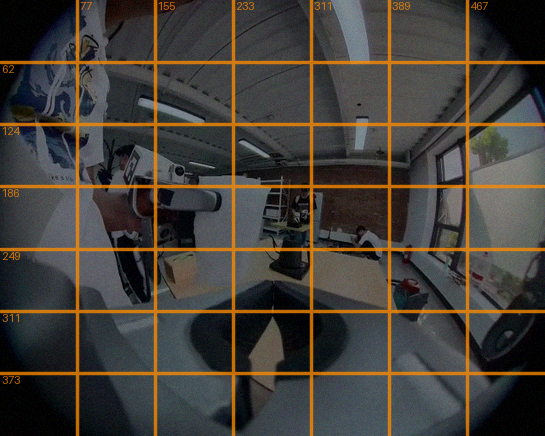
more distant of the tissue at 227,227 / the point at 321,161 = point at 321,161
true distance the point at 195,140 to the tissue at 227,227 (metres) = 4.51
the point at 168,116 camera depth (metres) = 1.93
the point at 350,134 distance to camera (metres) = 2.47
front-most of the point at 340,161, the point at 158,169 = point at 158,169
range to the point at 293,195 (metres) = 4.52
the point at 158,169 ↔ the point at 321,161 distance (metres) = 4.23
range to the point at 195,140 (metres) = 3.22
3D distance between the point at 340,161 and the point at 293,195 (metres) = 1.89
